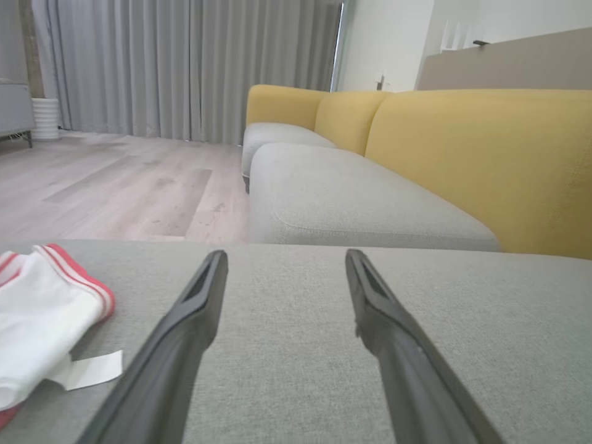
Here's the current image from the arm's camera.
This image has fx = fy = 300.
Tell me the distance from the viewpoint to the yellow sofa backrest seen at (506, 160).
0.79 meters
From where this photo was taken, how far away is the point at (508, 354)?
0.26 meters
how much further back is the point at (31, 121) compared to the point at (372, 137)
0.61 meters
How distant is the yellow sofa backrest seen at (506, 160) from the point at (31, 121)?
3.05 meters
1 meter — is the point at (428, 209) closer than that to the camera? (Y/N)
Y
